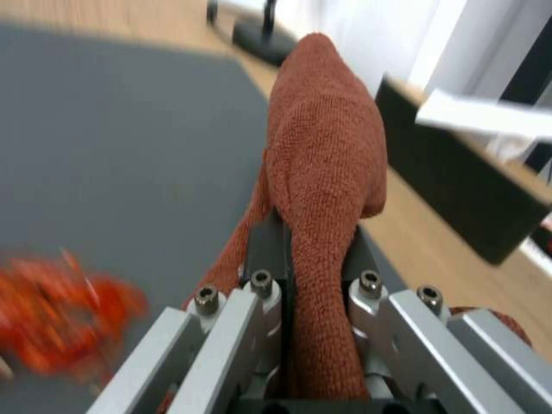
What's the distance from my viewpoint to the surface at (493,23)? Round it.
The surface at (493,23) sits about 41 cm away.
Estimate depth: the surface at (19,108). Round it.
Its depth is about 24 cm.
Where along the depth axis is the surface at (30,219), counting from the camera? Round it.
Roughly 18 cm from the viewpoint.
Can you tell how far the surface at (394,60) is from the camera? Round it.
The depth is 48 cm.
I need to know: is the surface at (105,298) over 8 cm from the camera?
yes
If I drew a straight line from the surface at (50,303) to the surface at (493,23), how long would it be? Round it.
It's about 57 cm.
